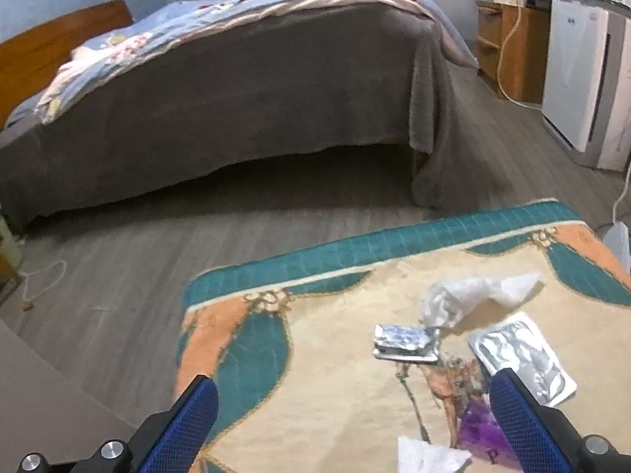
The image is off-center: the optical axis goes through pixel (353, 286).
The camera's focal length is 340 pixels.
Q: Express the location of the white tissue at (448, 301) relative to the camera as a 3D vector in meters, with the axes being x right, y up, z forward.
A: (0.085, -0.019, 0.303)
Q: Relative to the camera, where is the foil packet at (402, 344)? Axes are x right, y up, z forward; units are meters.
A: (0.041, -0.055, 0.292)
